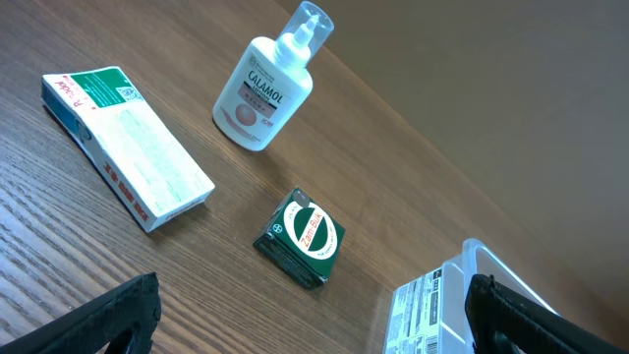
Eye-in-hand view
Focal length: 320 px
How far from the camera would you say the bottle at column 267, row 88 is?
Approximately 26.0 cm.
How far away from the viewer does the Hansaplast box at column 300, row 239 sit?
Approximately 25.3 cm.
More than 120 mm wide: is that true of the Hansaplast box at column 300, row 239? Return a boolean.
False
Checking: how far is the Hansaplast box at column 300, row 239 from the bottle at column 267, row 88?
Approximately 12.4 cm.
